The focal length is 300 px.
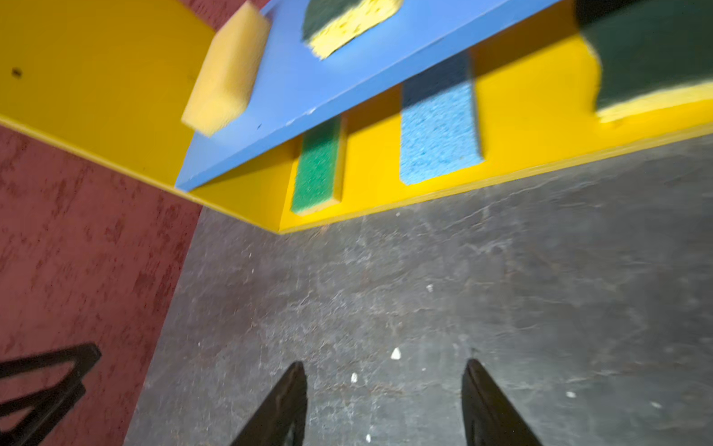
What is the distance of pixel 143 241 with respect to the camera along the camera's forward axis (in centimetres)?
63.2

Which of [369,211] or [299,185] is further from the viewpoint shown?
[299,185]

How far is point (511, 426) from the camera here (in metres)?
0.067

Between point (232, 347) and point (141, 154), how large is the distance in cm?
24.4

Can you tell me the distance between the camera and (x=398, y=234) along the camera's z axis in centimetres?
29.8

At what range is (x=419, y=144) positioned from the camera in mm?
283

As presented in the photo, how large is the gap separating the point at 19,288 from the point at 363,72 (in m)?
0.639

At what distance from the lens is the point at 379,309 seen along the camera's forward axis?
28.4cm

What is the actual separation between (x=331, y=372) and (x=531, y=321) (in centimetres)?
18.4

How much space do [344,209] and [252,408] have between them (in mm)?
229

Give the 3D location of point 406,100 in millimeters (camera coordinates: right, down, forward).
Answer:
(54, -121, 315)

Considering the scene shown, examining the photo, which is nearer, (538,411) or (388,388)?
(538,411)

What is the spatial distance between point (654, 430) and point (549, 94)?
0.210m

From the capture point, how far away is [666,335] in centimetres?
15.5

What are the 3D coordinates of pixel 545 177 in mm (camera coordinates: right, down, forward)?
(146, -33, 222)

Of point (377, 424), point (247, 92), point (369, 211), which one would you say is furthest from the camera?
point (369, 211)

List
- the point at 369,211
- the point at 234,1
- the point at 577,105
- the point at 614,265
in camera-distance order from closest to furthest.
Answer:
the point at 614,265
the point at 577,105
the point at 369,211
the point at 234,1

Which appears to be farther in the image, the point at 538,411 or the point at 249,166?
the point at 249,166

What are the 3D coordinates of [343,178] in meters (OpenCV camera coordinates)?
(-0.014, -0.050, 0.366)

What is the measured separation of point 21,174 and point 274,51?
0.523 m

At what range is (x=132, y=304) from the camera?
0.609m

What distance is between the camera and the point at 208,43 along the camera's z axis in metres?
0.376

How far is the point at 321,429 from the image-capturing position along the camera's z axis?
0.925ft
